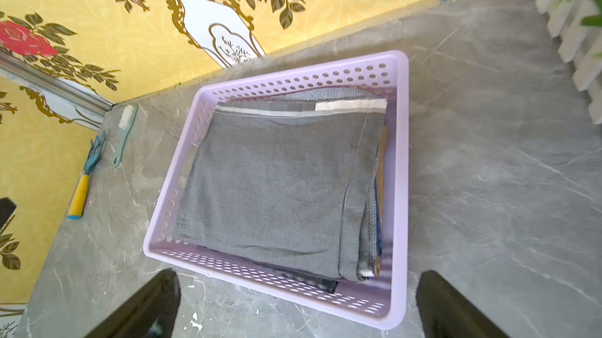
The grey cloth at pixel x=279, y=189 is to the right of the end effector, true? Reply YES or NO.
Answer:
NO.
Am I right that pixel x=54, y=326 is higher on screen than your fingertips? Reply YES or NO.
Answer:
NO.
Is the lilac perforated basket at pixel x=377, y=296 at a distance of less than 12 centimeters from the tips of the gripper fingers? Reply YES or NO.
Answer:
NO.
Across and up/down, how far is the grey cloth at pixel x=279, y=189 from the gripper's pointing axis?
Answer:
Left 1.7 centimeters, down 10.0 centimeters.
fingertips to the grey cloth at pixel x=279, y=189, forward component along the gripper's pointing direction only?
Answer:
18.5 centimeters.
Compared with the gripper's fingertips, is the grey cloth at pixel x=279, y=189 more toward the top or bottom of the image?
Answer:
Top.
